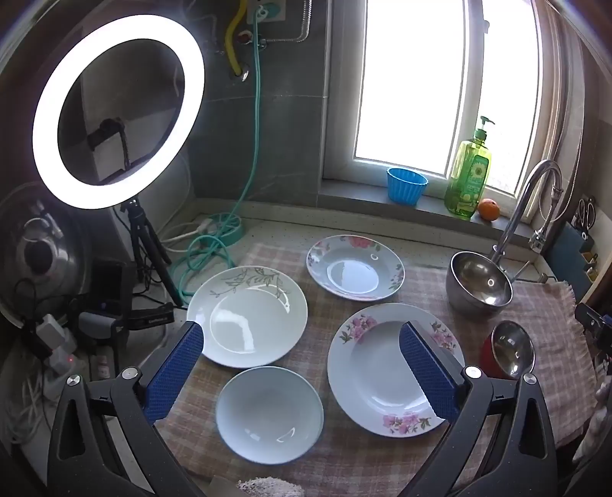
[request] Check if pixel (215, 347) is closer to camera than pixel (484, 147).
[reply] Yes
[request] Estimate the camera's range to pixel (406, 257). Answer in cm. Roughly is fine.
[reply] About 52 cm
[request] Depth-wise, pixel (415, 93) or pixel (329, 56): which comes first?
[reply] Pixel (329, 56)
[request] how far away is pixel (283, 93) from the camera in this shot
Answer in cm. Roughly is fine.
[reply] About 42 cm
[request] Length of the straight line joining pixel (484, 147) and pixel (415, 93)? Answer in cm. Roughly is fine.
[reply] About 23 cm
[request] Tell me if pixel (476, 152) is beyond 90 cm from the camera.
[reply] No
